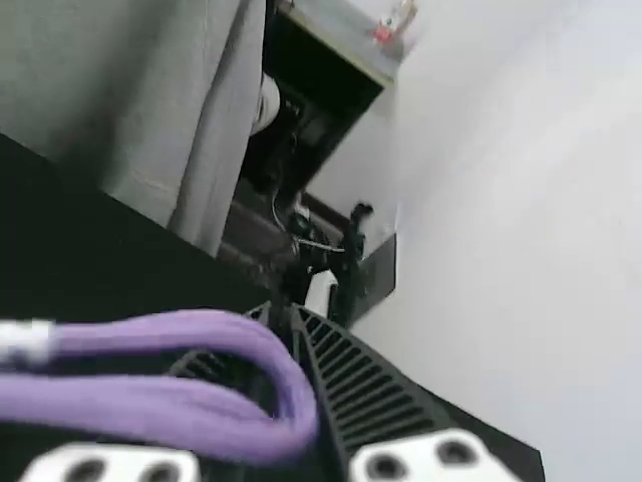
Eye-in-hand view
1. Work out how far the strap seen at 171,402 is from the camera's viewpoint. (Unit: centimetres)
8.8 cm
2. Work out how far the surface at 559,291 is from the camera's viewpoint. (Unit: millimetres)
808 mm
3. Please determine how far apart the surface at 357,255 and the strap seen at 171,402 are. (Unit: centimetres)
156.3 cm
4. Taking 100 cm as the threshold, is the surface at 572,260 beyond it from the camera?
nope
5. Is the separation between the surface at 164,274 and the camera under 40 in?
yep
